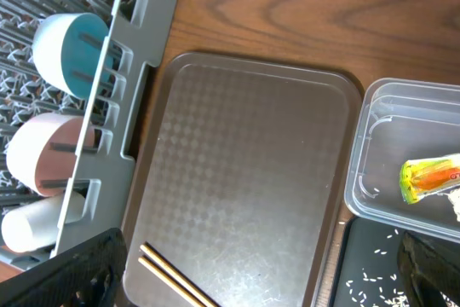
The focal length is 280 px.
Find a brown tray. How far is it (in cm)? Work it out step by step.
Position in the image: (238, 182)
Edge pixels: (136, 168), (337, 210)
Size in pixels = √((337 - 136)² + (210 - 168)²) = 205 px
Physical size ≈ 30.9 cm
Distance from the camera = focal length · physical size / size in pixels = 280 · 30.9 / 205 = 42.2 cm
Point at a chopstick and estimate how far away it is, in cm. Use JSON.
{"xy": [184, 284], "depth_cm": 39.9}
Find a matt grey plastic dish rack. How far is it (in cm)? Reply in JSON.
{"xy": [138, 34], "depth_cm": 39.6}
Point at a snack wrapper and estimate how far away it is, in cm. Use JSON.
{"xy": [432, 175], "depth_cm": 30.5}
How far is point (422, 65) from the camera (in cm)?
34.5
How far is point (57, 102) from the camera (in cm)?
47.4
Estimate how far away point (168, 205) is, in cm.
42.0
